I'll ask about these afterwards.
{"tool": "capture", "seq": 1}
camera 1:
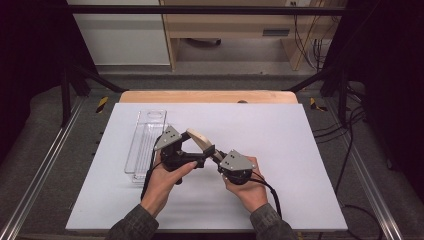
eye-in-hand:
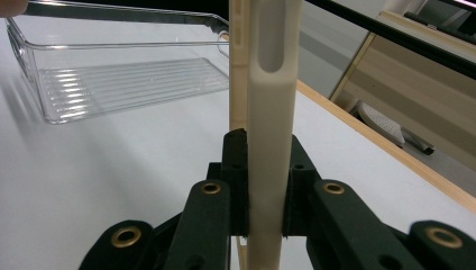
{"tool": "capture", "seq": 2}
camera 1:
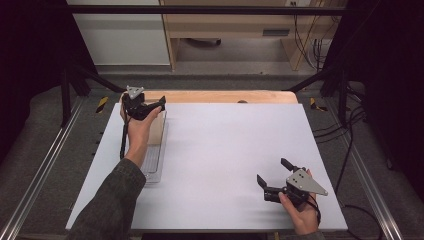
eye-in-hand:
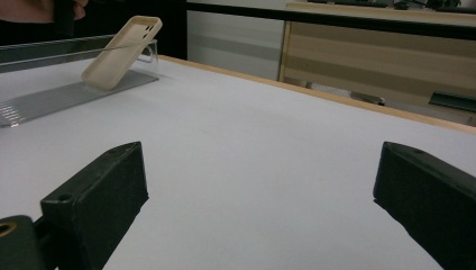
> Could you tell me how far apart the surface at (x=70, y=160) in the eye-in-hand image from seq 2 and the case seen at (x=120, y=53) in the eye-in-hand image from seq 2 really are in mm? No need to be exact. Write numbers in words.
Two hundred twenty-eight millimetres
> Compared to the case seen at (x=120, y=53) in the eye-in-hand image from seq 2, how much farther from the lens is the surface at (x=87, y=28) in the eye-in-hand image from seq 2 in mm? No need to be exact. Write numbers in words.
Six hundred thirty-four millimetres
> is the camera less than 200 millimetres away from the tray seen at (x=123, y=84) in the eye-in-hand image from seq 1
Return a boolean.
False
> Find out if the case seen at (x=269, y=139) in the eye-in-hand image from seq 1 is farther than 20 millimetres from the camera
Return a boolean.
True
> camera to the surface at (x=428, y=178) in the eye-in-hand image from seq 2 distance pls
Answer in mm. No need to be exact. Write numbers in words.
Seventy-two millimetres
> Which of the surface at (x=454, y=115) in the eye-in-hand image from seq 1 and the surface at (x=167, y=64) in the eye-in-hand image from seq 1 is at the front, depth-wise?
The surface at (x=167, y=64) in the eye-in-hand image from seq 1
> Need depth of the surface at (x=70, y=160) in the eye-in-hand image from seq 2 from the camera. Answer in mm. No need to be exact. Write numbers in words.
Two hundred forty-eight millimetres
